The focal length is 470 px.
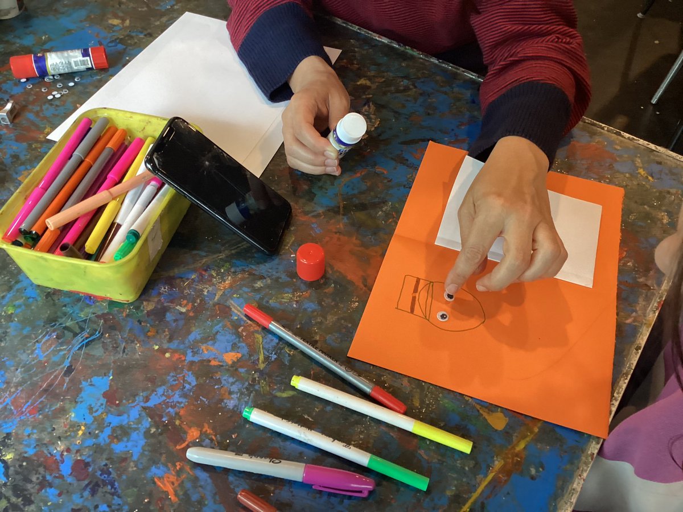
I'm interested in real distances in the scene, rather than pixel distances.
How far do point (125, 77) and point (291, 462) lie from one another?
0.64 meters

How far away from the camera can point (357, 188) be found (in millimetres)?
656

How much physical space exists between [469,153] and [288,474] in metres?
0.49

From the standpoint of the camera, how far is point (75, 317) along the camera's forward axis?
0.52 meters

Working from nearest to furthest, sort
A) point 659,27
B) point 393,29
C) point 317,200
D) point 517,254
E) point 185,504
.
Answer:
point 185,504
point 517,254
point 317,200
point 393,29
point 659,27

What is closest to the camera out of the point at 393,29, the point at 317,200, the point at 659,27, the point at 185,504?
the point at 185,504

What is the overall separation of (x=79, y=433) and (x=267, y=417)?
0.18 metres

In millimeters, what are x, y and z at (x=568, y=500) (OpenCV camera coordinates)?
(218, 235, 447)

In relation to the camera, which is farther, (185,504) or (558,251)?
(558,251)

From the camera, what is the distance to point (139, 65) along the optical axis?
762 millimetres

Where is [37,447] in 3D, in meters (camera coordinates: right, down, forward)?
(-0.29, 0.18, 0.45)

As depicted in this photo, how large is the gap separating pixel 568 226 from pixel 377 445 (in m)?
0.39

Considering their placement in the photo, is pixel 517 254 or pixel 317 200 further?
pixel 317 200

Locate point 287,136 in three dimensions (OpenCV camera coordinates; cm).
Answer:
(-7, -16, 64)

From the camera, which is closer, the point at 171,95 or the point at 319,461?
the point at 319,461

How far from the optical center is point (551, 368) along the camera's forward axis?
517mm

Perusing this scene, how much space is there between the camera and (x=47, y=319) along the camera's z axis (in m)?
0.52

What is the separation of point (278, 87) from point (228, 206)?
0.27m

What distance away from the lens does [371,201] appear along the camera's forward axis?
25.4 inches

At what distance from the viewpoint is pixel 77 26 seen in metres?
0.82

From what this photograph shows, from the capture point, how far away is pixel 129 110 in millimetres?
699

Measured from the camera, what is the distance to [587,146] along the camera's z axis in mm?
715

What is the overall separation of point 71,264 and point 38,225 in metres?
0.08
